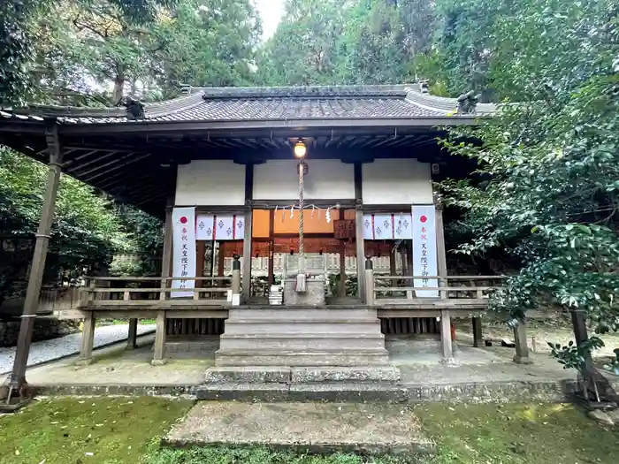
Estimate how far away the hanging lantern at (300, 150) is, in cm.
530.9
